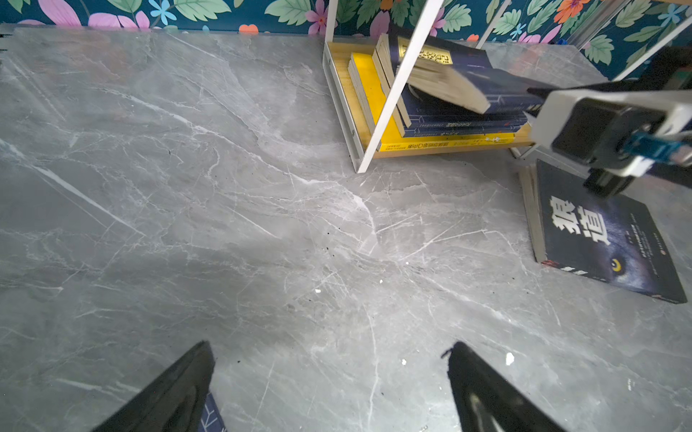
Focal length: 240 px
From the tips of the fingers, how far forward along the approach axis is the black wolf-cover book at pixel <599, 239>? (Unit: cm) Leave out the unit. 22.5
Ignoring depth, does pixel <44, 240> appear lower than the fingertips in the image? no
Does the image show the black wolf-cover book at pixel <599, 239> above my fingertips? yes
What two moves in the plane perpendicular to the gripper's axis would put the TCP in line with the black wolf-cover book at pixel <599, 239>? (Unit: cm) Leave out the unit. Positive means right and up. [+36.9, -8.9]
